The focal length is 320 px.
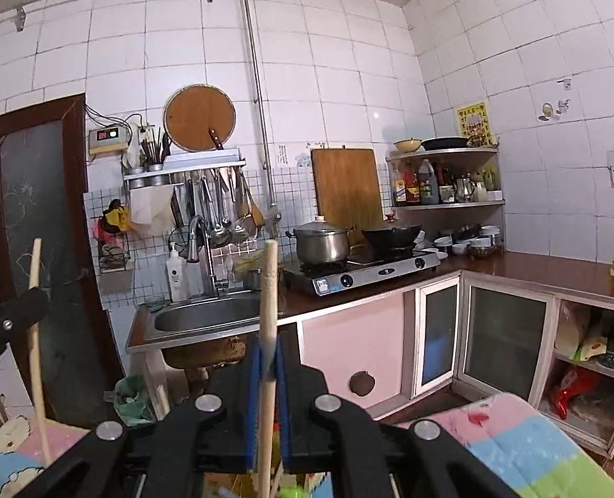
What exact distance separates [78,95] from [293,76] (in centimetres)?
120.9

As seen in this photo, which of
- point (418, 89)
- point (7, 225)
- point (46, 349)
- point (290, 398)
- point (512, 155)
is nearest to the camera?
point (290, 398)

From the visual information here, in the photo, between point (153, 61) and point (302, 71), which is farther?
point (302, 71)

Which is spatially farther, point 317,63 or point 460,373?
point 317,63

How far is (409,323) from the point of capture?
1.45 m

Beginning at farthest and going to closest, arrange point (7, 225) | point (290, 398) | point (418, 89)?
1. point (418, 89)
2. point (7, 225)
3. point (290, 398)

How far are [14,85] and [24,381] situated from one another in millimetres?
1679

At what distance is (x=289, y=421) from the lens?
0.07 m

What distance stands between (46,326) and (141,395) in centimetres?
67.1

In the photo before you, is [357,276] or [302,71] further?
[302,71]

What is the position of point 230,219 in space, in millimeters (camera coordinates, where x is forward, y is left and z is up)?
(1536, 371, 147)

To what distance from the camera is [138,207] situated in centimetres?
125.0

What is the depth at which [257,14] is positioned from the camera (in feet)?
5.17

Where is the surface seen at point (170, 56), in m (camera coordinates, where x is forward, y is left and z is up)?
(1.398, 0.697, 1.058)

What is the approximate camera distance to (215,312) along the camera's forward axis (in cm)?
127.8

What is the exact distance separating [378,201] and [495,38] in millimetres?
1399

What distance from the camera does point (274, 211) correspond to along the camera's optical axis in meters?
1.62

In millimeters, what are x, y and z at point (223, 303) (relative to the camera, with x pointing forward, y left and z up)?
(1378, 366, -241)

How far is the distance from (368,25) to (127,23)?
1634 millimetres

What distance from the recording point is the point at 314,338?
1.25 metres

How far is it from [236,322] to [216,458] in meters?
1.07

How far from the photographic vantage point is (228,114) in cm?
154.4

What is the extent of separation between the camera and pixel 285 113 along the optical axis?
169.3 cm
